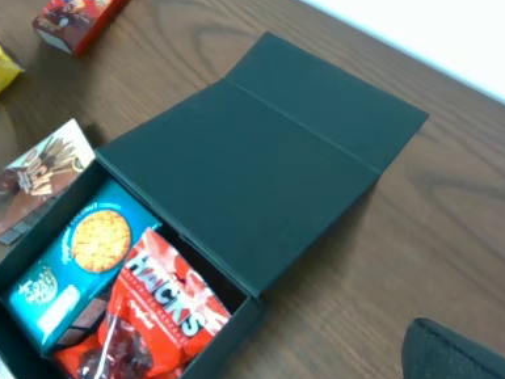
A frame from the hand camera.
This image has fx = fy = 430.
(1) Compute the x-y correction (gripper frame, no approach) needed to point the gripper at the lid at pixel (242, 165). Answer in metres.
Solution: 0.046 m to the right, then 0.066 m down
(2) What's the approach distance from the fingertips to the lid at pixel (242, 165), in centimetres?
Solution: Around 30.1 cm
